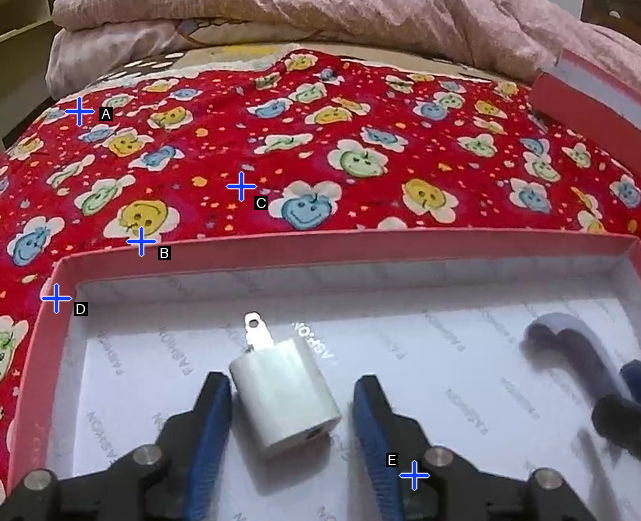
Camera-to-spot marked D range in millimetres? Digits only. 110
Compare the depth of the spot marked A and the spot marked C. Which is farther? spot marked A
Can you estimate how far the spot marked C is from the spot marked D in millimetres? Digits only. 122
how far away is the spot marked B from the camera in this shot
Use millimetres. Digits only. 171
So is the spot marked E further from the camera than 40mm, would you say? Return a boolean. true
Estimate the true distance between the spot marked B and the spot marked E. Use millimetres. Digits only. 158
